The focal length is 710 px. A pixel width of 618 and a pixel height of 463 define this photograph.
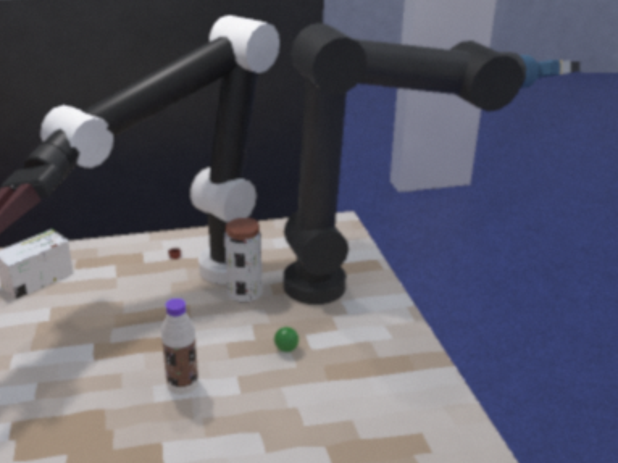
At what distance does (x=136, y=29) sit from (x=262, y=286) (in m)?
0.735

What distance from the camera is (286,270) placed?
4.468ft

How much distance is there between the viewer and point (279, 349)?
1189 millimetres

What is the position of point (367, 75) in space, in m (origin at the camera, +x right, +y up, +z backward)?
(0.090, 0.248, -1.147)

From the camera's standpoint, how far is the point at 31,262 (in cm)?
130.9

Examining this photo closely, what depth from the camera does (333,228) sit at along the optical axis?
1282mm

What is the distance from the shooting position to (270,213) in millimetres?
1988

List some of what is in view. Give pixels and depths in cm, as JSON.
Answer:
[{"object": "box", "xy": [34, 263], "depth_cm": 131.5}, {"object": "bottle", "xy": [179, 349], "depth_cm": 106.1}, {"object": "jar", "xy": [244, 260], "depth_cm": 127.3}]

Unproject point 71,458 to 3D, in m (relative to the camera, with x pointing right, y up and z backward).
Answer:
(-0.336, -0.324, -0.981)

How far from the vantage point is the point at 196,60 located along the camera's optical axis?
1.191 meters

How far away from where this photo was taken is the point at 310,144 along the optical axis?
1.201 meters

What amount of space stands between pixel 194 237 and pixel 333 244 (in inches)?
15.12

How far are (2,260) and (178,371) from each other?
460 mm

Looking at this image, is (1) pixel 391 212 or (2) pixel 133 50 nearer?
(2) pixel 133 50

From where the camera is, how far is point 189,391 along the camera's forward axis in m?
1.107

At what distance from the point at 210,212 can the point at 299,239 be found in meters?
0.178
